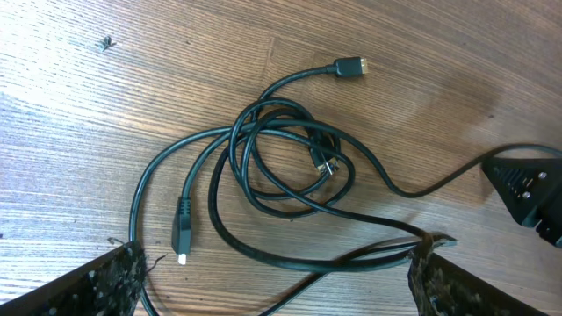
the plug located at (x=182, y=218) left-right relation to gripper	left
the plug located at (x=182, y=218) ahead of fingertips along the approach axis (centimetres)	10.5
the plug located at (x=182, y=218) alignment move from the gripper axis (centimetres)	left: 7.6; down: 6.5
